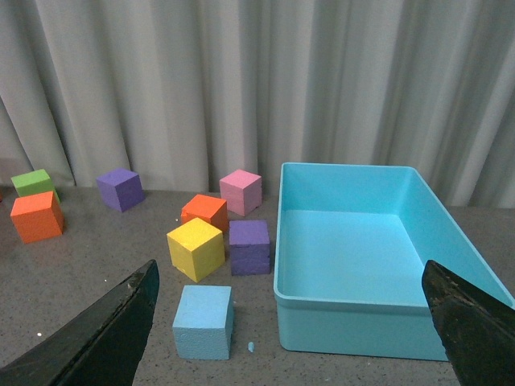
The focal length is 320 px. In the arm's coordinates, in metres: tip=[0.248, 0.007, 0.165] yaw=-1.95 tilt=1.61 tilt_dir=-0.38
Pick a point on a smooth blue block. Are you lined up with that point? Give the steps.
Smooth blue block: pixel (203, 321)
Spot straight below the gripper: below the picture
Gap right in the picture ≈ -0.075 m
Gap up in the picture ≈ 0.169 m
Picture right, in the arm's axes = (cos(yaw), sin(yaw)) = (cos(-1.95), sin(-1.95)) = (-0.370, -0.929)
Picture up, in the arm's axes = (-sin(yaw), cos(yaw)) = (0.929, -0.370)
Move = gap right × picture right + gap up × picture up = -0.075 × (-0.370, -0.929) + 0.169 × (0.929, -0.370) = (0.185, 0.007) m
Target = tip + move = (0.248, 0.007) + (0.185, 0.007) = (0.433, 0.014) m
Distance to move = √(0.185² + 0.007²) = 0.185 m
Lined up (within 0.02 m)? 0.185 ≥ 0.02, so no
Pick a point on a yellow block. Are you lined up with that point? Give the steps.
Yellow block: pixel (195, 247)
Spot straight below the gripper: below the picture
Gap right in the picture ≈ -0.103 m
Gap up in the picture ≈ 0.284 m
Picture right, in the arm's axes = (cos(yaw), sin(yaw)) = (cos(-1.95), sin(-1.95)) = (-0.370, -0.929)
Picture up, in the arm's axes = (-sin(yaw), cos(yaw)) = (0.929, -0.370)
Move = gap right × picture right + gap up × picture up = -0.103 × (-0.370, -0.929) + 0.284 × (0.929, -0.370) = (0.302, -0.009) m
Target = tip + move = (0.248, 0.007) + (0.302, -0.009) = (0.550, -0.002) m
Distance to move = √(0.302² + (-0.009)²) = 0.302 m
Lined up (within 0.02 m)? 0.302 ≥ 0.02, so no
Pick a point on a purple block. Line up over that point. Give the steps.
Purple block: pixel (251, 246)
Spot straight below the gripper: below the picture
Gap right in the picture ≈ -0.025 m
Gap up in the picture ≈ 0.296 m
Picture right, in the arm's axes = (cos(yaw), sin(yaw)) = (cos(-1.95), sin(-1.95)) = (-0.370, -0.929)
Picture up, in the arm's axes = (-sin(yaw), cos(yaw)) = (0.929, -0.370)
Move = gap right × picture right + gap up × picture up = -0.025 × (-0.370, -0.929) + 0.296 × (0.929, -0.370) = (0.284, -0.086) m
Target = tip + move = (0.248, 0.007) + (0.284, -0.086) = (0.532, -0.079) m
Distance to move = √(0.284² + (-0.086)²) = 0.297 m
Lined up already (within 0.02 m)? 0.297 ≥ 0.02, so no
